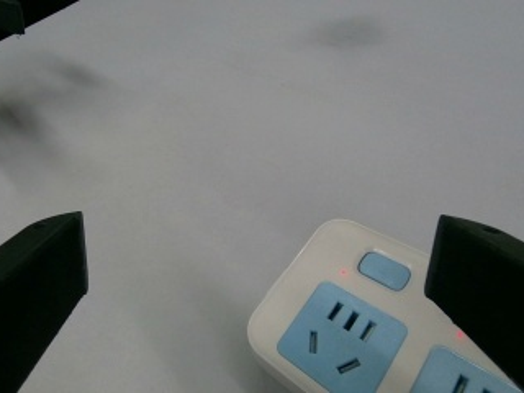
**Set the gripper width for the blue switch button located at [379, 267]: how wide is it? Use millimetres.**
11 mm

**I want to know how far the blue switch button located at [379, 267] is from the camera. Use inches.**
5.5 in

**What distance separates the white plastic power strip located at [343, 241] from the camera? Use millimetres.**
151 mm

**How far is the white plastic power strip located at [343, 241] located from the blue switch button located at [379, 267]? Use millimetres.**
18 mm

